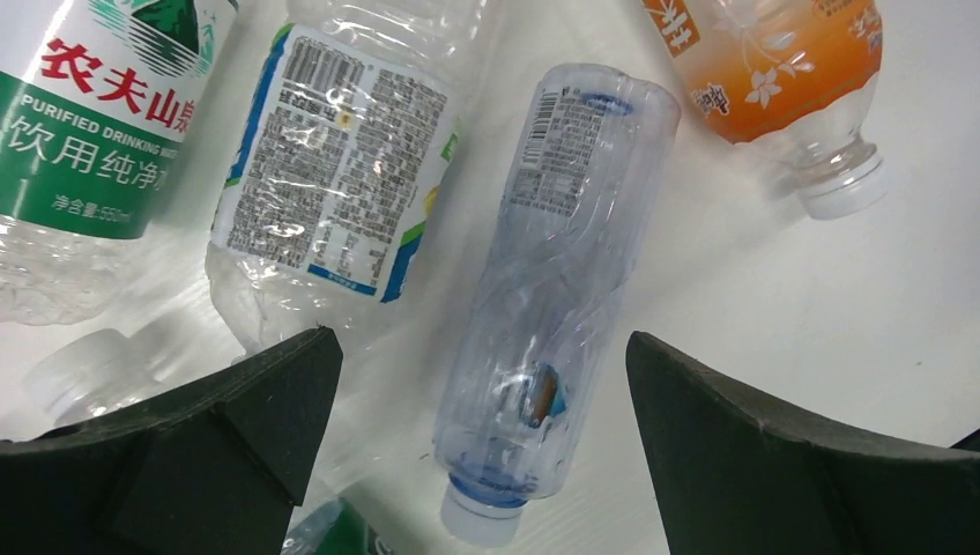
lateral correction for the bottle near 600,127 - right 4 cm
remaining stroke from fingertips to the green label near 83,164 - 4 cm
the green label near 83,164 lateral side vs the fingertips - left
